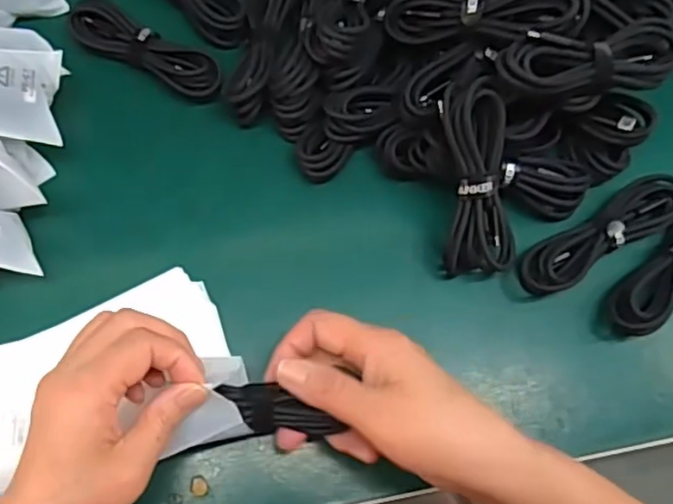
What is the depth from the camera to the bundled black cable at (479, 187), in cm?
37.4
